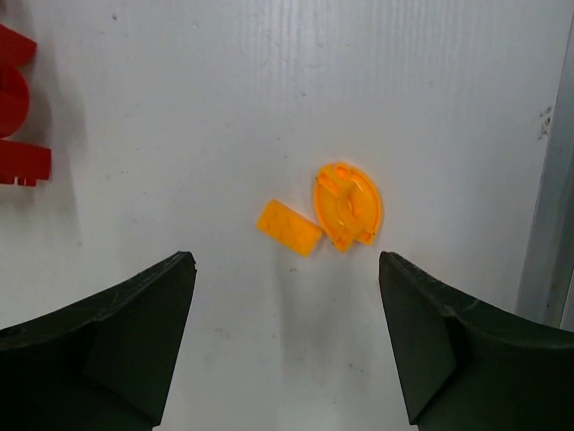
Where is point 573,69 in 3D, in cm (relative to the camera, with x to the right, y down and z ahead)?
(12.0, -6.1, 15.7)

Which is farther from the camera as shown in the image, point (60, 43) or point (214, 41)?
point (60, 43)

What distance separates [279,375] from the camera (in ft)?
0.77

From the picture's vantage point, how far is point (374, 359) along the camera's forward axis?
0.705 feet

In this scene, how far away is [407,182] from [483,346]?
5.14 inches

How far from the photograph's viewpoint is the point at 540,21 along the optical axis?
0.16 meters

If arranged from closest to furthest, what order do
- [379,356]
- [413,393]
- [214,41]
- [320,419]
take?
[413,393]
[214,41]
[379,356]
[320,419]

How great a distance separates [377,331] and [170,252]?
127 mm

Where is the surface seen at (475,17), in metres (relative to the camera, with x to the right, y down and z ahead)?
(0.080, -0.084, 0.162)

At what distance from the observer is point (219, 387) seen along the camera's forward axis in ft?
0.82

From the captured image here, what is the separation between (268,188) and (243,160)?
0.065 ft

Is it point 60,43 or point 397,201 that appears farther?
point 60,43

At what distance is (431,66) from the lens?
17.1 centimetres

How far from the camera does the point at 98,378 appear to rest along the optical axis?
83 mm

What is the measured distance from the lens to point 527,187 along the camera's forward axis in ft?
0.57

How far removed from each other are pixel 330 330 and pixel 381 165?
9.6 cm

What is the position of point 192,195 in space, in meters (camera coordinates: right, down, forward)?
(-0.053, -0.011, 0.218)

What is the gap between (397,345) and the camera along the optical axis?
0.404ft

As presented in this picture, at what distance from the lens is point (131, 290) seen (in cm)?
10.5

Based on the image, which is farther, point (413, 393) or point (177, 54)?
point (177, 54)

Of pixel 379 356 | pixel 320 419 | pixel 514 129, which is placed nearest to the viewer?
pixel 514 129

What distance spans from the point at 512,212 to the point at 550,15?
0.08m

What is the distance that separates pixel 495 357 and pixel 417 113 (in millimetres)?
139
